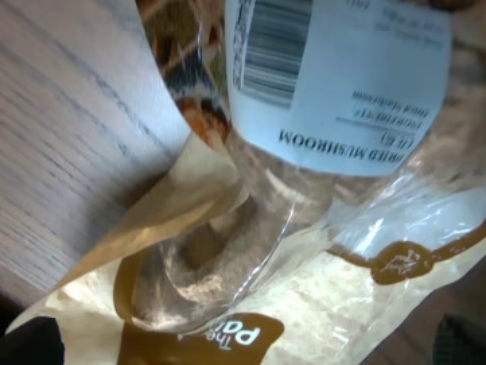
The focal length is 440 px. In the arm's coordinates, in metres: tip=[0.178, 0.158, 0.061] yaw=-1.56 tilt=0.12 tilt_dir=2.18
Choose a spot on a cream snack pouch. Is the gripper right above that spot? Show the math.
Cream snack pouch: pixel (408, 81)
Where the gripper would land: (234, 249)
Error right in the image ≈ 0.036 m
Error up in the image ≈ 0.051 m
Image right, in the arm's axes = (cos(yaw), sin(yaw)) = (cos(-1.56), sin(-1.56)) = (0.011, -1.000)
Image up, in the arm's axes = (-sin(yaw), cos(yaw)) = (1.000, 0.011)
Move = error right × image right + error up × image up = 0.036 × (0.011, -1.000) + 0.051 × (1.000, 0.011) = (0.051, -0.035) m
Goal = tip + move = (0.178, 0.158) + (0.051, -0.035) = (0.229, 0.123) m
Distance to move = √(0.051² + (-0.035)²) = 0.062 m
Lined up (within 0.02 m)? 0.062 ≥ 0.02, so no
